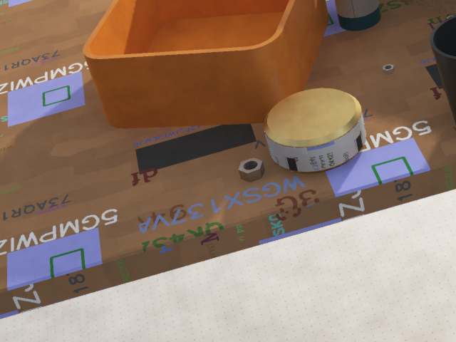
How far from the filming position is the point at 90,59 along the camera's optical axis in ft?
3.424

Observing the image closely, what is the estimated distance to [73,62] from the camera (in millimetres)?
1213

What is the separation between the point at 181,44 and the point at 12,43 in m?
0.219

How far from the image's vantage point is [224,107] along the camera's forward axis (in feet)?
3.395

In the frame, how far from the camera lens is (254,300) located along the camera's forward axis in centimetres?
177.0

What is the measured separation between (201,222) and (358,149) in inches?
5.75

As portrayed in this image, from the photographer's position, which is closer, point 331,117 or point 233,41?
point 331,117

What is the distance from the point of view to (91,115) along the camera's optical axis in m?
1.115

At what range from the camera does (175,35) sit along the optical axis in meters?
1.201

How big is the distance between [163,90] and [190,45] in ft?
0.492

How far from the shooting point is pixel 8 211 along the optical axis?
39.89 inches

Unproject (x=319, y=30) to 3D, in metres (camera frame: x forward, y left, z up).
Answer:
(1.122, -0.091, 0.140)

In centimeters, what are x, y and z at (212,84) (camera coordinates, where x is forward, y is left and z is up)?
(102.1, 1.4, 7.8)

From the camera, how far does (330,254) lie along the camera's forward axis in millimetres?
1815

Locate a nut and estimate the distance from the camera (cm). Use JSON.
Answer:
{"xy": [251, 169], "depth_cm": 96.2}

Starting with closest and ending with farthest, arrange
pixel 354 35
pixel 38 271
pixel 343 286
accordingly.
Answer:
pixel 38 271 → pixel 354 35 → pixel 343 286

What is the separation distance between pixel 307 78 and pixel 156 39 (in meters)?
0.206

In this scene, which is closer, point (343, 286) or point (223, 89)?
point (223, 89)
